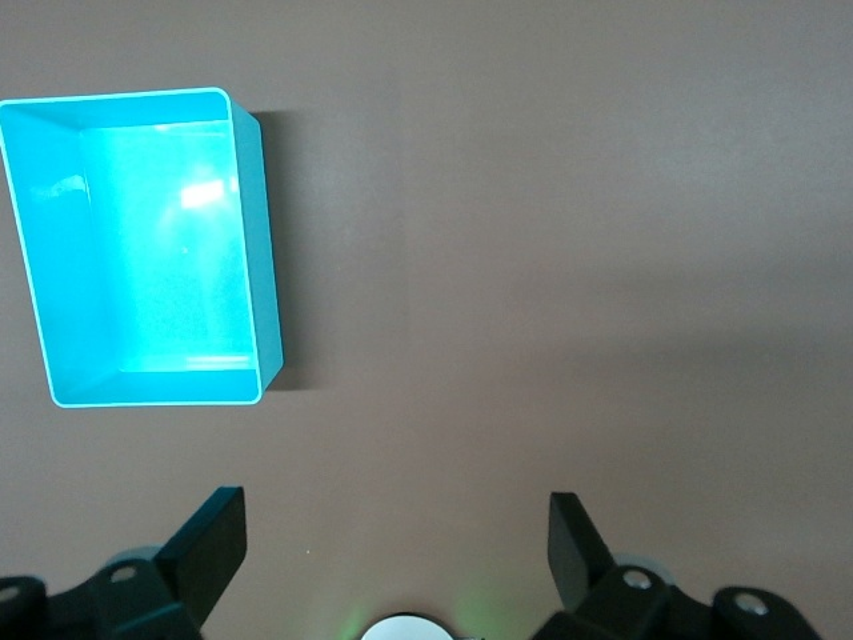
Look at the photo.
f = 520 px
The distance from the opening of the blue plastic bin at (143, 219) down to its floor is 10.7 centimetres.
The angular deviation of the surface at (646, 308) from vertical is 90 degrees.
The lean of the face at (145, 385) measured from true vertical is 5 degrees.
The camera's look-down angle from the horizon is 78 degrees.
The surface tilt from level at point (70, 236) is 87 degrees.
